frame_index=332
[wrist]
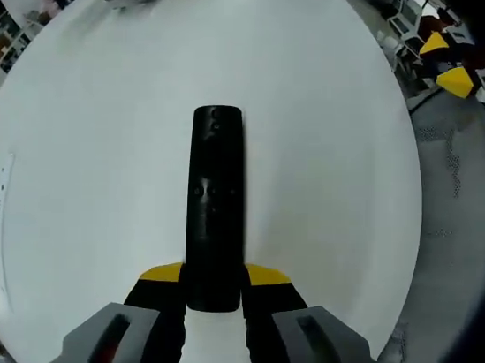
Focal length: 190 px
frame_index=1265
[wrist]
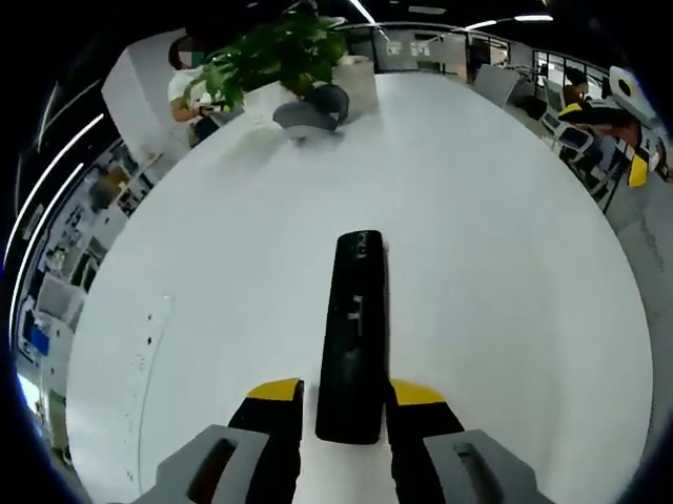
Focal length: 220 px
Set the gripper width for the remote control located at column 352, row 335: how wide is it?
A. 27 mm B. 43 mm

B.

